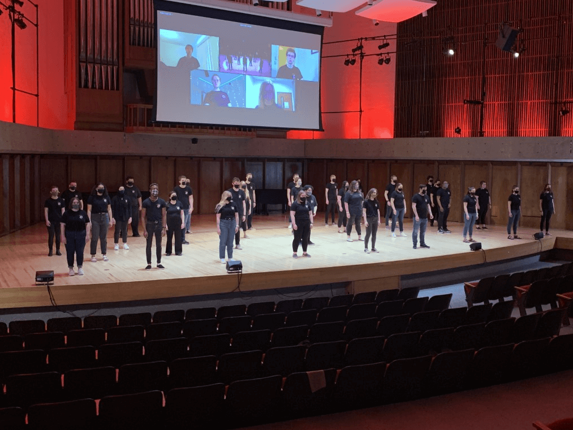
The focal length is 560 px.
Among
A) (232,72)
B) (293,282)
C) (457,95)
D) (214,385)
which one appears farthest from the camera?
(457,95)

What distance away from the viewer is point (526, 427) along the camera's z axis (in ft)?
15.0

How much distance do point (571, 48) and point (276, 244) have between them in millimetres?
11502

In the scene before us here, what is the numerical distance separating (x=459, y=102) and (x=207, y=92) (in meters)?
9.07

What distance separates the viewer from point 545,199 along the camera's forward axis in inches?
588

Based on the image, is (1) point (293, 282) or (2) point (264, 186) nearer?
(1) point (293, 282)

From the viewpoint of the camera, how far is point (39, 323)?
22.5ft

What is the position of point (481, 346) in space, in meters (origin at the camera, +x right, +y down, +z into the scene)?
(2.16, 1.45, 6.19)

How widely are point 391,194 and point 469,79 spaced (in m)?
8.09

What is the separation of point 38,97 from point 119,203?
251 inches

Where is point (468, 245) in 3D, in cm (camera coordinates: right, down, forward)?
(436, 72, 1339)

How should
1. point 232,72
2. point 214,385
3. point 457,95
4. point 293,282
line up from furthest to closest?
point 457,95
point 232,72
point 293,282
point 214,385

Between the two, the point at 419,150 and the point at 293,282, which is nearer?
the point at 293,282

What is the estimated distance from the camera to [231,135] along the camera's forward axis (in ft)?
61.3

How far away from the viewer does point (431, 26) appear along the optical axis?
64.8 ft

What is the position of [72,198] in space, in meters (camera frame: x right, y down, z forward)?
(-3.66, -0.29, 9.73)

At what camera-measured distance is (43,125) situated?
56.8 ft

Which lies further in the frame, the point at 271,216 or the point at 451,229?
the point at 271,216

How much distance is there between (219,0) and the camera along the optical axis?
1486cm

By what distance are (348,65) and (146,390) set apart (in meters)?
17.6

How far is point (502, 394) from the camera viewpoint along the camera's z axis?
528cm

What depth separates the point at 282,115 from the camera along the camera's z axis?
1681cm

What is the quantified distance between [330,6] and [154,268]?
8.75m
